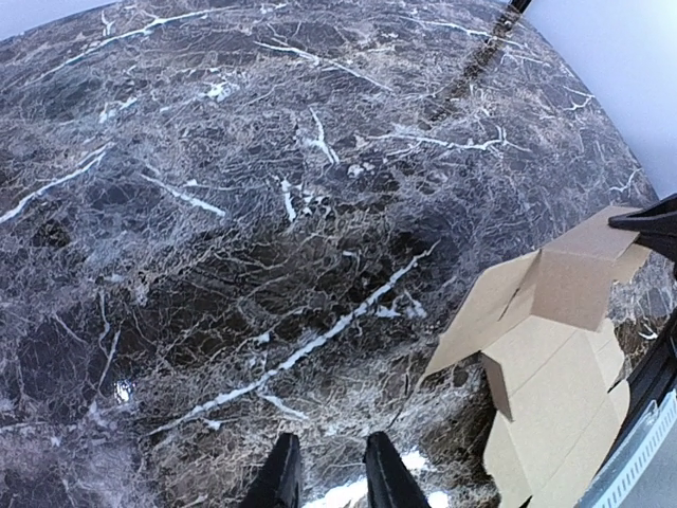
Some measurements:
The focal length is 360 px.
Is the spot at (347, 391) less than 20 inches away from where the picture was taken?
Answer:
Yes.
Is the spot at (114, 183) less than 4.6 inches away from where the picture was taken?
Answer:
No.
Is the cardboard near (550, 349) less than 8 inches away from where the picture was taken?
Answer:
No.
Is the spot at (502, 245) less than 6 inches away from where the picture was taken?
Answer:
No.
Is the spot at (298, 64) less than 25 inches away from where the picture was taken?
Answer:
Yes.
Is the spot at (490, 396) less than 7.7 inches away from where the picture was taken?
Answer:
No.
